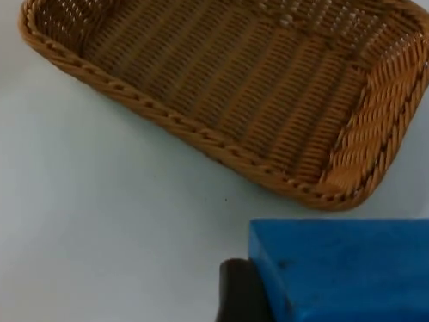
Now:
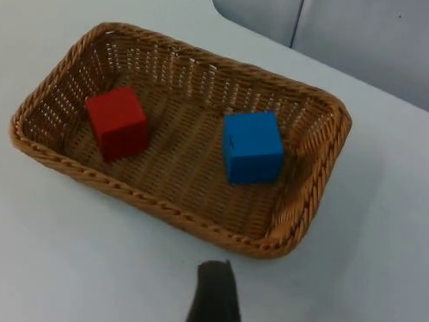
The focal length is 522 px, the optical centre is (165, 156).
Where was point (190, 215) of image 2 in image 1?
[236, 149]
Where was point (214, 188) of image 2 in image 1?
[261, 114]
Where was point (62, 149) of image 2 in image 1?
[81, 50]
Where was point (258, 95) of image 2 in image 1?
[328, 1]
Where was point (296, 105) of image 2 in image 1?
[375, 19]
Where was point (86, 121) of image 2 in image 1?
[112, 18]
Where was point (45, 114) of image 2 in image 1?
[63, 4]
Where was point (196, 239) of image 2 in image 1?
[234, 174]
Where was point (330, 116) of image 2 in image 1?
[419, 37]
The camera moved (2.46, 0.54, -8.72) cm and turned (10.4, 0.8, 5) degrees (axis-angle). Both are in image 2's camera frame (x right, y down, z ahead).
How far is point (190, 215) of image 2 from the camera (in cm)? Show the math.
Match in image 1: (236, 149)
Lens distortion: small
Without the rotation = (236, 149) rotated by (-10.4, -0.8, -5) degrees = (233, 238)
Shift in x = 233 - 190 = 43 px
Pixels from centre = 233 - 165 = 68 px
Depth = (focal length * move right - pixels from centre * move ahead) / shift = (522 * 2.46 - 68 * (-8.72)) / 43 = (1284.12 - (-592.96)) / 43 = 1877.08 / 43 = 43.7 cm
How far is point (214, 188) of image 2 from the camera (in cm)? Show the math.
Match in image 1: (261, 114)
Lens distortion: small
Without the rotation = (261, 114) rotated by (-10.4, -0.8, -5) degrees = (254, 201)
Shift in x = 254 - 214 = 40 px
Pixels from centre = 254 - 165 = 89 px
Depth = (focal length * move right - pixels from centre * move ahead) / shift = (522 * 2.46 - 89 * (-8.72)) / 40 = (1284.12 - (-776.08)) / 40 = 2060.2 / 40 = 51.5 cm
